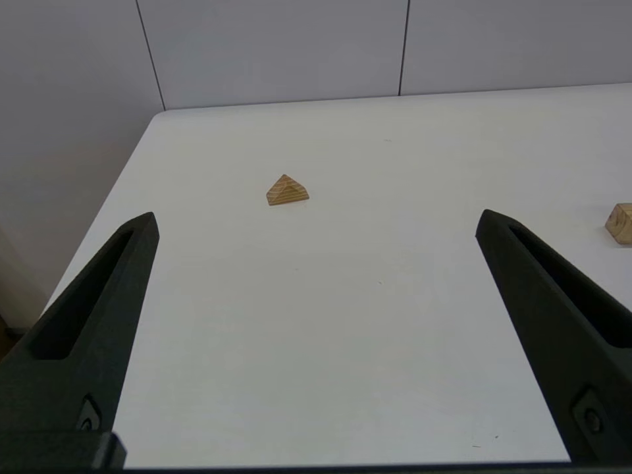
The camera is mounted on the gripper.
Which one is more distant from the lens: the surface at [210, 286] or the surface at [79, 94]? Answer: The surface at [79, 94]
Hey, which is nearer the camera, the surface at [403, 399] or the surface at [431, 249]? Answer: The surface at [403, 399]
What distance is the surface at [455, 103] from the camera at? Round it. Don't use digits. Answer: Seventy centimetres
How much distance separates the camera from the surface at [198, 102]? Round it. Don't use digits. Answer: Seventy-one centimetres
Tell me if the surface at [550, 173] is nearer to the camera than 69 centimetres. (Y/N) Answer: Y
